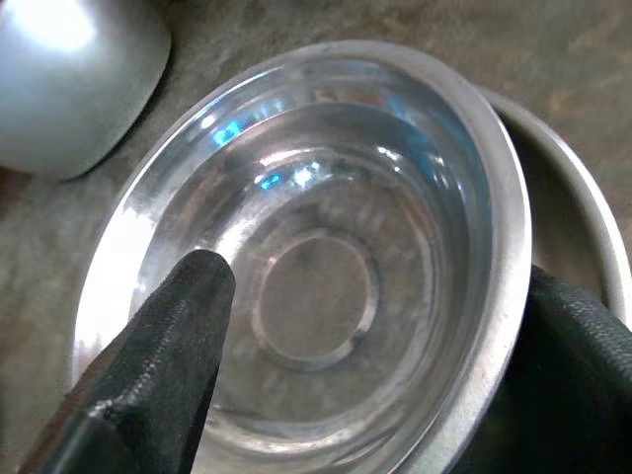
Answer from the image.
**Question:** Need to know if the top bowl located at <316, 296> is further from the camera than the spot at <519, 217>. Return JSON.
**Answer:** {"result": true}

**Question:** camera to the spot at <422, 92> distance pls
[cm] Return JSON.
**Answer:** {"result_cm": 11}

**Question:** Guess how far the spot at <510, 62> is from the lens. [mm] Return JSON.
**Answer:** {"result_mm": 162}

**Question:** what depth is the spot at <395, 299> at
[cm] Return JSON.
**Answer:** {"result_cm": 13}

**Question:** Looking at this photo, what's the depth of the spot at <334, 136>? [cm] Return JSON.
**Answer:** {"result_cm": 15}

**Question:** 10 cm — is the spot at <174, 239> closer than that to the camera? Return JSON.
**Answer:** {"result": false}

